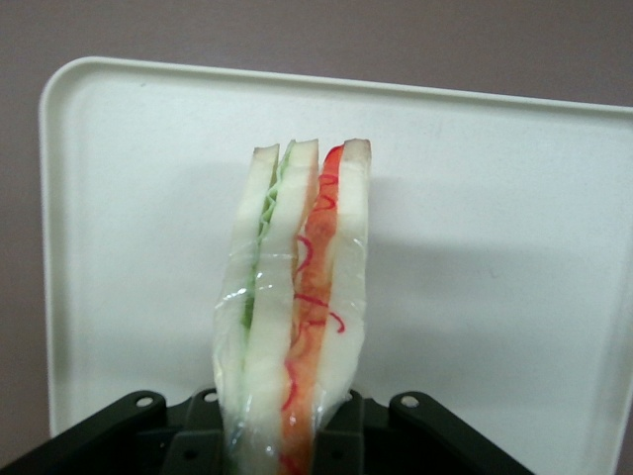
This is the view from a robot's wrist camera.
- Could you estimate how far the spot at [196, 148] is from the camera?
- 22.9 cm
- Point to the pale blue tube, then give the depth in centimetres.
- Not in this picture
- Point to the tray.
- [495, 247]
- Length of the straight line joining the sandwich at [297, 296] and the spot at [399, 330]?
- 15.2 cm
- In three-dimensional space, how far apart are the spot at [119, 334] and the spot at [576, 101]?
- 31.8 cm
